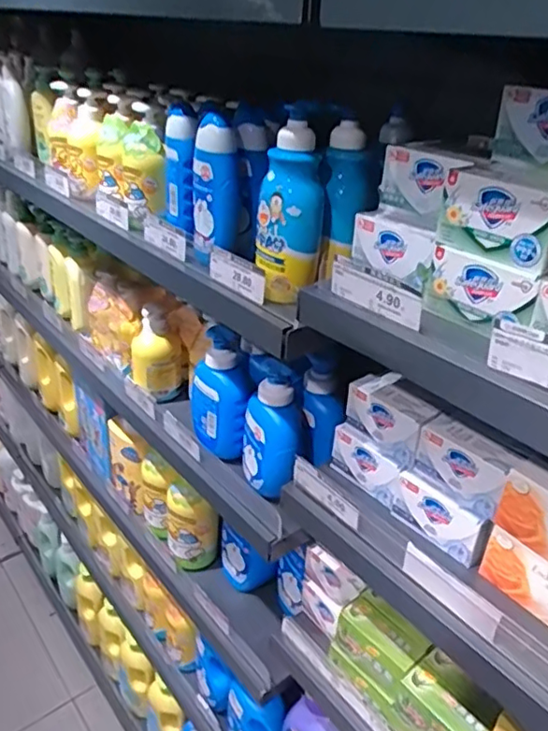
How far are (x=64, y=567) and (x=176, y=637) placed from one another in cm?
61.8

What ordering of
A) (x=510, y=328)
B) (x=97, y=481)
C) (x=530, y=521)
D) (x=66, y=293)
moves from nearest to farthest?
(x=510, y=328), (x=530, y=521), (x=66, y=293), (x=97, y=481)

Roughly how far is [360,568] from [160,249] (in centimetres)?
46.6

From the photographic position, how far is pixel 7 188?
50.49 inches

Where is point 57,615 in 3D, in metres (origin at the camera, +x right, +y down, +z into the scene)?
(-0.667, 0.770, 1.807)

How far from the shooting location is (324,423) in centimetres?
80.5

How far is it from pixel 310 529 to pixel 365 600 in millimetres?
118

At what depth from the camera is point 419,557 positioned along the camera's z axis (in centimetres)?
55.5

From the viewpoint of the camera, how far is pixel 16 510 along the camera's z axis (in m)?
1.914

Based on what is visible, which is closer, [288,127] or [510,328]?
[510,328]

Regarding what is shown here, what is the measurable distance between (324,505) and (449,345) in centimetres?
25.2

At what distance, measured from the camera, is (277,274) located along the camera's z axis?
2.031ft

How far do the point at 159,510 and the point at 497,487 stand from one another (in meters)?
0.713

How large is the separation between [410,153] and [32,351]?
1167mm

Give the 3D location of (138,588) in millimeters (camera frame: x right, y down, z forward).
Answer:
(-303, 501, 1317)

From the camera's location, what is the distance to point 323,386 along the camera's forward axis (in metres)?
0.775

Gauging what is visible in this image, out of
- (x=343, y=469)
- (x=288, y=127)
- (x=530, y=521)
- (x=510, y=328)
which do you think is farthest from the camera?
(x=343, y=469)

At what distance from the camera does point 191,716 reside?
4.024ft

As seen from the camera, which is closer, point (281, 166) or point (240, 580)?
point (281, 166)

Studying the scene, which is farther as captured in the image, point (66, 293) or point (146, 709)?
point (146, 709)

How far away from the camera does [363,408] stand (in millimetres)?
649

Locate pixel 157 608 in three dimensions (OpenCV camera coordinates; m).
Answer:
(-0.247, 0.514, 1.243)

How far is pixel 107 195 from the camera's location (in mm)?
867
